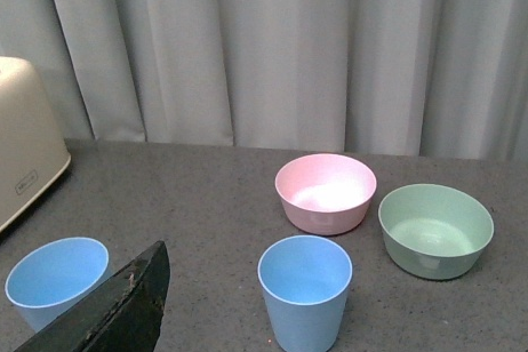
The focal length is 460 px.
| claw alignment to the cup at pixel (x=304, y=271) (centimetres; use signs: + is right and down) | (-1, +23) |
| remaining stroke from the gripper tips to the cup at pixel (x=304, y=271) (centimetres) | 23 |
